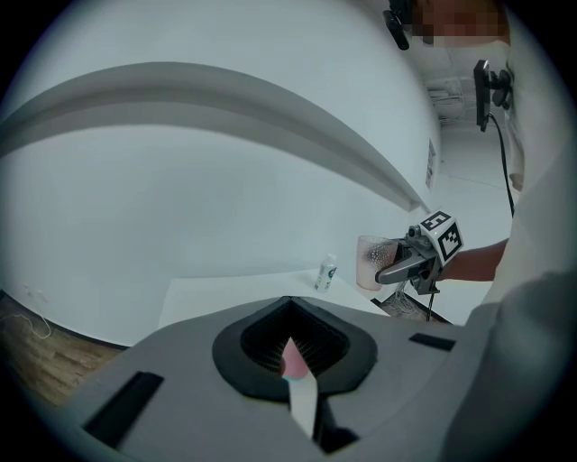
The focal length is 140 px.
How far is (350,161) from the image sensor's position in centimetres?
69.9

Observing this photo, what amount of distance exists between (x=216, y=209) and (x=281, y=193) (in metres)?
0.277

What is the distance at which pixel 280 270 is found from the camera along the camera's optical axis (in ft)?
2.291

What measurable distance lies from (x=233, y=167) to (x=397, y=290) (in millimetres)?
2653

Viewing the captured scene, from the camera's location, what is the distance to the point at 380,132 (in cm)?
54.9

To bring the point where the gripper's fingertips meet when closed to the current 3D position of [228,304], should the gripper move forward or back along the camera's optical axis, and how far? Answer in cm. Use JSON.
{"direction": "forward", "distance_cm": 29.7}

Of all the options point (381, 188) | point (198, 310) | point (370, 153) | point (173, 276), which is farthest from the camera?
point (381, 188)

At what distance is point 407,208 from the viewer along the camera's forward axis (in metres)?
1.274

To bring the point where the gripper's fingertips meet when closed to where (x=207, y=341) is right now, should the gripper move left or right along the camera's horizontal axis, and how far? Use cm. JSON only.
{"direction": "left", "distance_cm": 4.7}

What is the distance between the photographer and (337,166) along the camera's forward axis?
67.0 centimetres

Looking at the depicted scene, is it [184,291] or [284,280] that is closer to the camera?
[184,291]

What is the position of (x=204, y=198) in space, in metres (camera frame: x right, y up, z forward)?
(-0.314, 0.125, 0.450)

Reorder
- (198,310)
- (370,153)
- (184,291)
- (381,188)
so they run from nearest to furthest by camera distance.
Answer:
(198,310), (184,291), (370,153), (381,188)

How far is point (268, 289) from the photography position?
0.530 meters

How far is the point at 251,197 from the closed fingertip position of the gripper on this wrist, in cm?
48.7

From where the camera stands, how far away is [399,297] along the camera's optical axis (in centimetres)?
175.4

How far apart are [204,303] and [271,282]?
28.4 cm

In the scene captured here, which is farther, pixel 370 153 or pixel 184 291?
pixel 370 153

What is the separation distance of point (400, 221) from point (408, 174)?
2.054 feet

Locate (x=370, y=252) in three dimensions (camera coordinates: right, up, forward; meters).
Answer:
(0.147, -0.037, 0.220)

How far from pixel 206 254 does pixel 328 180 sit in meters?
0.672

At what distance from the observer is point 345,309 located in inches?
3.26

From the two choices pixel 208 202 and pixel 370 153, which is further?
pixel 370 153

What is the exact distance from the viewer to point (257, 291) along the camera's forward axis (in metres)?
0.504

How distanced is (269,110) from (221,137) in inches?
8.88

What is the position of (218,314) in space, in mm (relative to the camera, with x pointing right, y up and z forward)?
(-46, -54, 75)

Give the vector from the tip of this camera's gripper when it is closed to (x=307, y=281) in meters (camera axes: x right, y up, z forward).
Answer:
(0.084, -0.191, 0.523)
